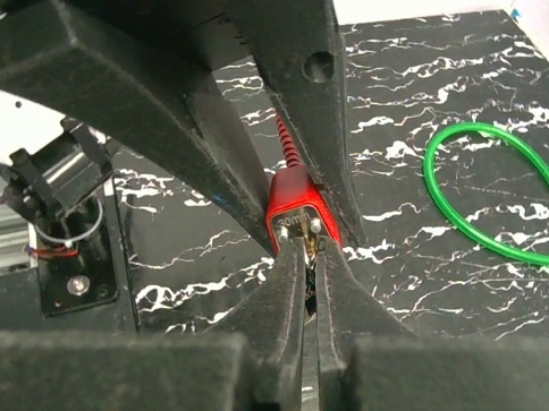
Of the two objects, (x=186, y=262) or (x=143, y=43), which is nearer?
(x=143, y=43)

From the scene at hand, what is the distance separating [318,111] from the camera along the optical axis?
0.13 m

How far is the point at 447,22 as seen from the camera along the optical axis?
0.80 metres

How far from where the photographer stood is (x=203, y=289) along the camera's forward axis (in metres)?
0.52

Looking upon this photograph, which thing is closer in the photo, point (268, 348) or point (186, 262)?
point (268, 348)

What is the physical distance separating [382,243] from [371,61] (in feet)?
1.03

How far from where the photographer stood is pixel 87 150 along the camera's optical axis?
0.44 metres

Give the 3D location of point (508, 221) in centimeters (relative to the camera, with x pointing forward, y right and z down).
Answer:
(59.5, 29.5, 2.0)

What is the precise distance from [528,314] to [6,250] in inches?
21.90

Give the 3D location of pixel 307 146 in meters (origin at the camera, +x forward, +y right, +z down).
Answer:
(0.138, 0.010, -0.017)

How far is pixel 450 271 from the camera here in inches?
21.67

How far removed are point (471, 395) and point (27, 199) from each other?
0.45 meters

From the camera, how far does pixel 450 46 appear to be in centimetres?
77.0

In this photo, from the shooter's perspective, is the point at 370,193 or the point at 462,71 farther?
the point at 462,71

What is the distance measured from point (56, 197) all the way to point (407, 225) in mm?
375

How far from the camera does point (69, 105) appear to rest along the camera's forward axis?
10.9cm

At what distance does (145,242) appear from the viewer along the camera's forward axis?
1.769 feet
